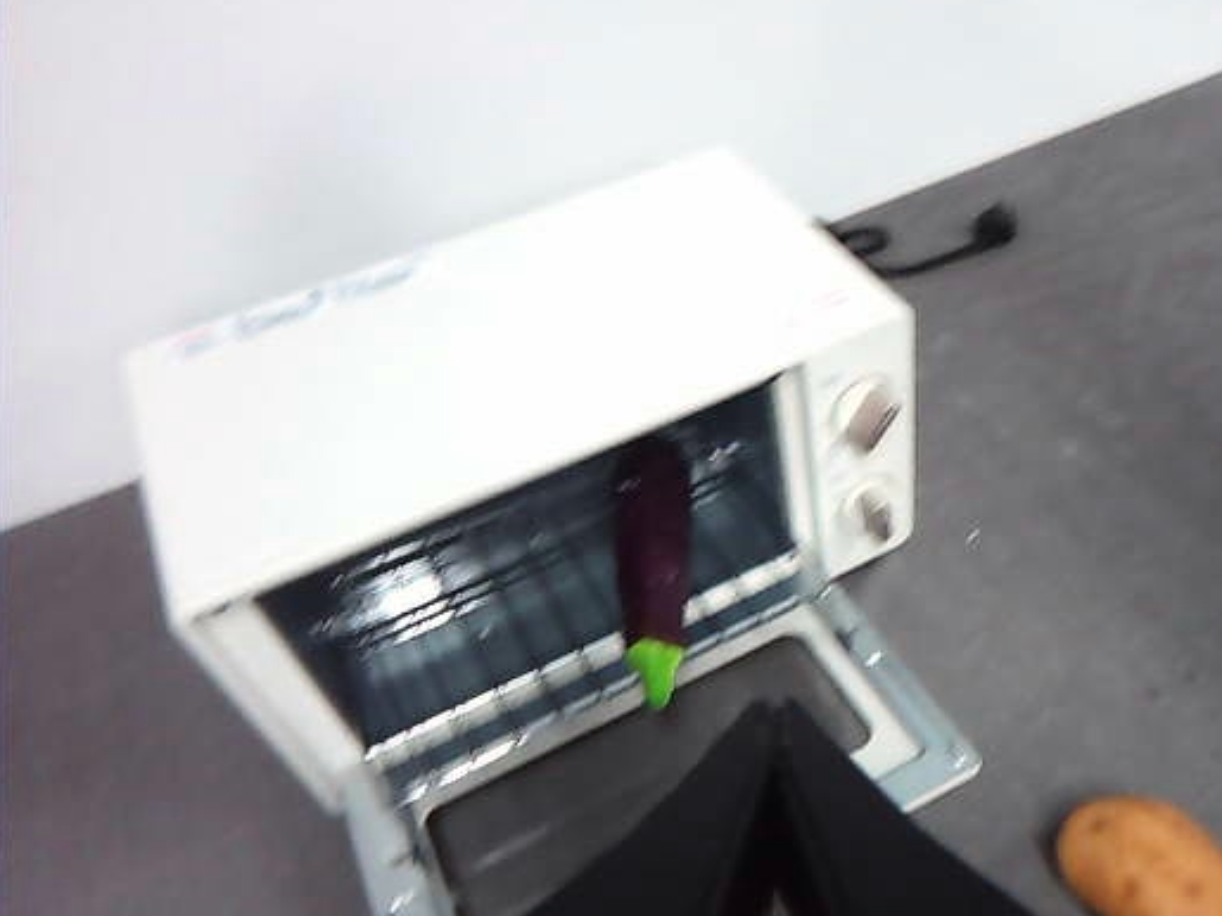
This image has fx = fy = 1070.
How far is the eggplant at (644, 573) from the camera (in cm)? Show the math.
Physical size ~ 3.7 cm
Endpoints: (618, 573), (689, 573)
Size in the image = 689 - 618 = 71 px
Depth = focal length * physical size / size in the image = 1070 * 3.7 / 71 = 55.8 cm
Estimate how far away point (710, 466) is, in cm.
67.7
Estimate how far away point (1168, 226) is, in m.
0.91
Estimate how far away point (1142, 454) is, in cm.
73.4
